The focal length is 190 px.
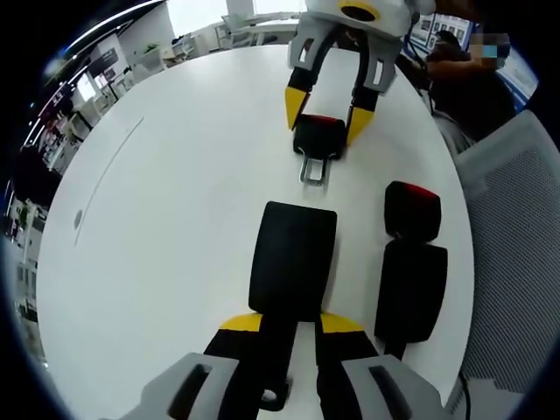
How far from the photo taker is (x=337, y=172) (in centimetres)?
17.4

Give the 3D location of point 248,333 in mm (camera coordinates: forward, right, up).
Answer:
(79, -19, -54)

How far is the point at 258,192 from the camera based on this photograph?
16.8cm

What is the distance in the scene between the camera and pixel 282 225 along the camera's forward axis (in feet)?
0.38

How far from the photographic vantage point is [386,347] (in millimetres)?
104

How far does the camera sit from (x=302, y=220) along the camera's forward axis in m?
0.12

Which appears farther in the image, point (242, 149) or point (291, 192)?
point (242, 149)

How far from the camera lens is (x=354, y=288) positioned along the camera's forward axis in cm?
13.4

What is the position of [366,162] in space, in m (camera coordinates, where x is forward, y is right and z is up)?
(0.178, 0.083, 0.065)

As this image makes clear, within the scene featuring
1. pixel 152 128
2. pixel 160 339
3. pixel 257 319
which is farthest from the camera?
pixel 152 128

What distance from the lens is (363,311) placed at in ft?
0.42

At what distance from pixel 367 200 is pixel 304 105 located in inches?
4.61

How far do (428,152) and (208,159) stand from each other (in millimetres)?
282

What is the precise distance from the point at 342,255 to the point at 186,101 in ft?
1.19

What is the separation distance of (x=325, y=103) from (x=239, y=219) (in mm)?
202

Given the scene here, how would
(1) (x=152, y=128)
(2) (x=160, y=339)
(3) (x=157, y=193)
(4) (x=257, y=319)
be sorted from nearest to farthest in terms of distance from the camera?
1. (4) (x=257, y=319)
2. (2) (x=160, y=339)
3. (3) (x=157, y=193)
4. (1) (x=152, y=128)

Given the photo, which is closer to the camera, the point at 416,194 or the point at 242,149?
the point at 416,194

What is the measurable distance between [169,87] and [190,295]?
1.649 feet

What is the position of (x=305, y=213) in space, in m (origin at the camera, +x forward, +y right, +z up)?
(0.117, 0.011, 0.006)

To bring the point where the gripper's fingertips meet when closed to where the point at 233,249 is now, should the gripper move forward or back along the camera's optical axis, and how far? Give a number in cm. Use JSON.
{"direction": "forward", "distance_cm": 3.4}

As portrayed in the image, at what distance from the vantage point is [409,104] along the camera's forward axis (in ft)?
0.76

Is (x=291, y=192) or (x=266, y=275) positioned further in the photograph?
(x=291, y=192)

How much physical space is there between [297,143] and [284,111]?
0.08 metres

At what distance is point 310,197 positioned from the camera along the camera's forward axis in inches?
6.48

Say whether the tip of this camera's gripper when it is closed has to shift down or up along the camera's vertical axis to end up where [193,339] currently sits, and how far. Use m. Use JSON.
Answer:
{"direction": "down", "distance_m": 0.041}

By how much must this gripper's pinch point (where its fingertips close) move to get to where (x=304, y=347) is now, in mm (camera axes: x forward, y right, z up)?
(3, 9, -36)

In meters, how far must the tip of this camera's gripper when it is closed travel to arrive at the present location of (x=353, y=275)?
0.06
